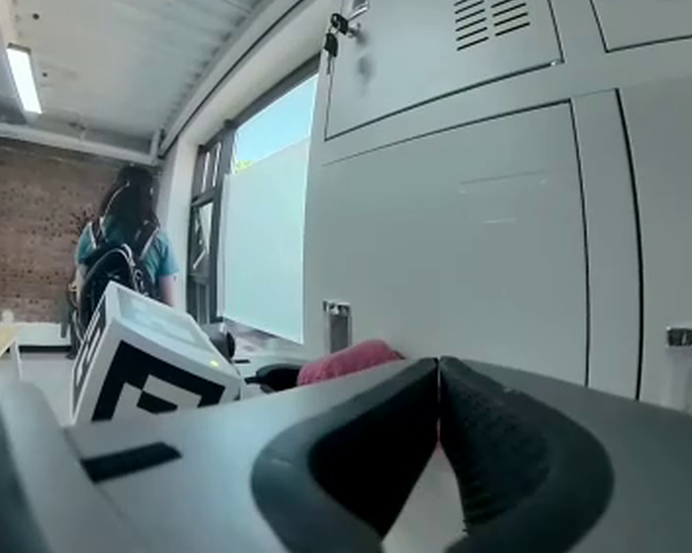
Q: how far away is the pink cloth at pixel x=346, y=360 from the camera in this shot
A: 9.1 inches
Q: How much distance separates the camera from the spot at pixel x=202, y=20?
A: 63.7 inches
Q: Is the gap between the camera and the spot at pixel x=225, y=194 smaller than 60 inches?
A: No
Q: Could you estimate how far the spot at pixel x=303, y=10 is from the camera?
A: 48.8 inches
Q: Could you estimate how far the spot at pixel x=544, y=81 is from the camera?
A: 5.5 inches
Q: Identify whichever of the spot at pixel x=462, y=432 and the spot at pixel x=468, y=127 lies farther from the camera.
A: The spot at pixel x=468, y=127
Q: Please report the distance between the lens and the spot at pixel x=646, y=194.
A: 4.1 inches
